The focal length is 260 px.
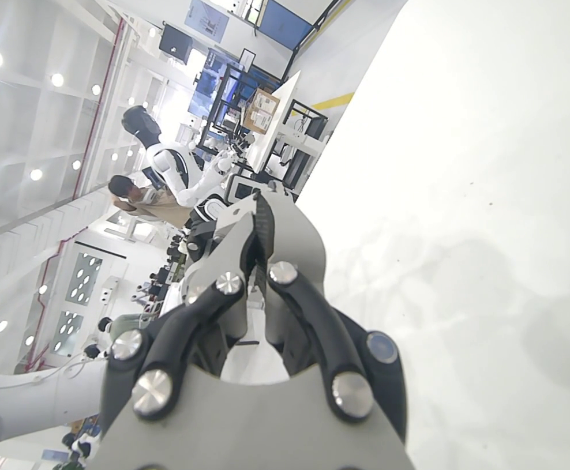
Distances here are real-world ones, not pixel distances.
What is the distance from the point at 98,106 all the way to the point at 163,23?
2.019 metres

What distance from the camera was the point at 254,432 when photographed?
5.6 cm

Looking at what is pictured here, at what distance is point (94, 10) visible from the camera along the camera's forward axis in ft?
11.359

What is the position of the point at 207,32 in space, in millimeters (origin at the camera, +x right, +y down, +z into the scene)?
(-1115, -2944, 3378)

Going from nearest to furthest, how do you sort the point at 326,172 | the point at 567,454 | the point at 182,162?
the point at 567,454, the point at 326,172, the point at 182,162

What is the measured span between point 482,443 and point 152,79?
594.6 cm

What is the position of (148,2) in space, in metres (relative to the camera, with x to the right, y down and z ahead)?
(-1.817, -3.105, 3.046)

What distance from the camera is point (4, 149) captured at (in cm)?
323.3

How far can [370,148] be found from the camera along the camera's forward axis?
39.2 centimetres

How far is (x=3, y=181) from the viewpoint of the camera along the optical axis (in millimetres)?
3409

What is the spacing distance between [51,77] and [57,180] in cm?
173.4

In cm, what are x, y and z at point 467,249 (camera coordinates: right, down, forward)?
(14.5, 1.0, 21.4)

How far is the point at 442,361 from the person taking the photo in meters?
0.208

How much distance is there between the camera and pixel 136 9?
304.0 centimetres

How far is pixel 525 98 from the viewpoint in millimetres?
203

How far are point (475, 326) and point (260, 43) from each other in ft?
15.305

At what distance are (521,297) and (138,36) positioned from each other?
5.831 metres

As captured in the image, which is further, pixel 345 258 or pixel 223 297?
pixel 345 258

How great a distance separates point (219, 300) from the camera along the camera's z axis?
3.16 inches

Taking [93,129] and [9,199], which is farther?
[93,129]

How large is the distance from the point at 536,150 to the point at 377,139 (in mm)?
214

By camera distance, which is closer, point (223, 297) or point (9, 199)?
point (223, 297)

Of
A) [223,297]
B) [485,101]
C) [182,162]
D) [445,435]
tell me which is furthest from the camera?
[182,162]
